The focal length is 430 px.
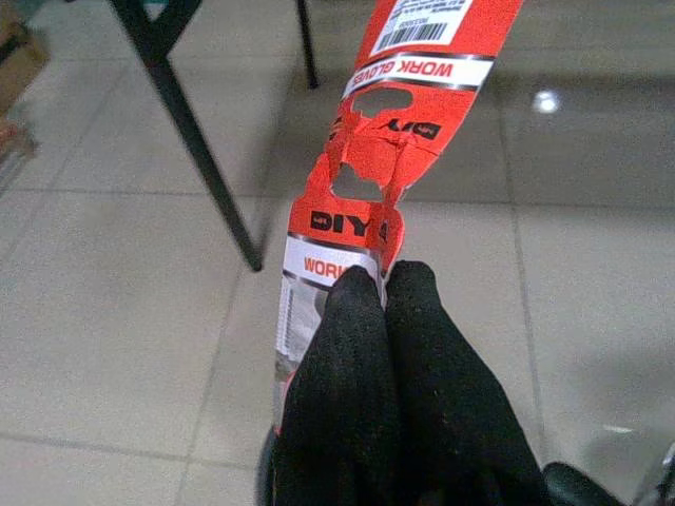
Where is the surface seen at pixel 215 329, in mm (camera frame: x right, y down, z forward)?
(-221, 133, 756)

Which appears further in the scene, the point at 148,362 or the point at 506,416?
the point at 148,362

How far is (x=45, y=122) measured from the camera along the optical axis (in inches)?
41.37

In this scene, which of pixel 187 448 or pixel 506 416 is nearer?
pixel 506 416

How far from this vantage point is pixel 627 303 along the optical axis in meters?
0.721

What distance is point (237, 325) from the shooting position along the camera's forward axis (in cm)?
75.7

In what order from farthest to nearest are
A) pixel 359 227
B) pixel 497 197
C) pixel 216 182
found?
pixel 497 197 → pixel 216 182 → pixel 359 227

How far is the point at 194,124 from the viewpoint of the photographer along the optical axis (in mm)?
538

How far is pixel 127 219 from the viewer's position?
88.5 cm

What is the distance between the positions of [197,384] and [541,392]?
1.791 ft

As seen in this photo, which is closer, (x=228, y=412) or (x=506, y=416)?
(x=506, y=416)

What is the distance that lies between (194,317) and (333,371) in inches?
29.85

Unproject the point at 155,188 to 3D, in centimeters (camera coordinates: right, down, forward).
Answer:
(-40.0, -14.2, 92.3)

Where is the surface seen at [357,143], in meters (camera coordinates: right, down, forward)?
(0.004, -0.028, 0.108)

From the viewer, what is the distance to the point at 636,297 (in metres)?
0.724

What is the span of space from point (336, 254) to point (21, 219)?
1.037 m

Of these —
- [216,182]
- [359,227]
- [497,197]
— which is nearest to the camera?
[359,227]

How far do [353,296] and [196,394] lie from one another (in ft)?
2.317

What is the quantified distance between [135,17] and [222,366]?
51.9 cm

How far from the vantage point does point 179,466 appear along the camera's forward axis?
0.644 metres

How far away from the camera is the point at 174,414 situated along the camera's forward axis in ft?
2.243

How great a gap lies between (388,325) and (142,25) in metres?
0.481

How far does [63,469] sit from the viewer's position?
0.650 m
